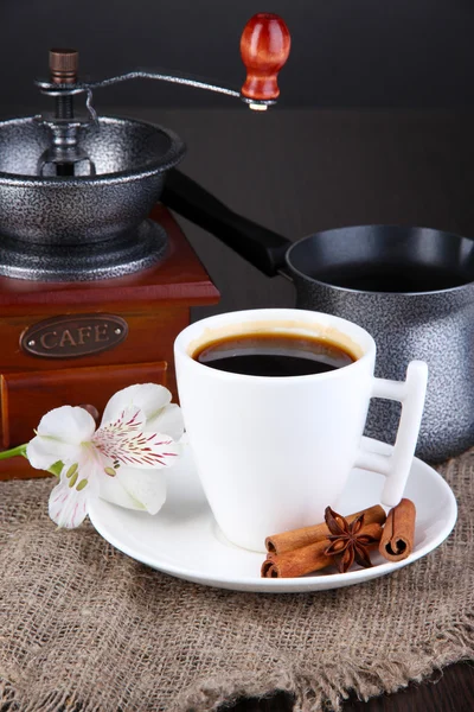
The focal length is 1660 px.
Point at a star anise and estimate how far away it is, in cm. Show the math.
Position in the image: (347, 540)
Edges: (330, 507), (365, 567)
Apparent size = √((365 − 330)² + (567 − 507)²) = 69 px
Actual size ≈ 2.8 cm
Distance from the camera = focal length × actual size / apparent size = 1660 × 2.8 / 69 = 67.4 cm
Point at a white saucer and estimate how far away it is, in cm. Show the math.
Position in the image: (242, 567)
Edges: (110, 542), (455, 517)
Apparent size = √((455 − 110)² + (542 − 517)²) = 346 px
Actual size ≈ 14.3 cm
Distance from the camera = focal length × actual size / apparent size = 1660 × 14.3 / 346 = 68.6 cm
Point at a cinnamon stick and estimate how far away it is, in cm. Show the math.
Position in the image: (307, 557)
Edges: (261, 573), (380, 532)
Apparent size = √((380 − 261)² + (573 − 532)²) = 126 px
Actual size ≈ 5.0 cm
Distance from the camera = focal length × actual size / apparent size = 1660 × 5.0 / 126 = 65.9 cm
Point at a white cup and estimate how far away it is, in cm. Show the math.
Position in the image: (288, 425)
Edges: (189, 437), (421, 406)
Apparent size = √((421 − 189)² + (437 − 406)²) = 234 px
Actual size ≈ 9.5 cm
Distance from the camera = focal length × actual size / apparent size = 1660 × 9.5 / 234 = 67.4 cm
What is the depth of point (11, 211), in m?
0.752
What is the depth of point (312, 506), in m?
0.682
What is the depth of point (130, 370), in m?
0.778
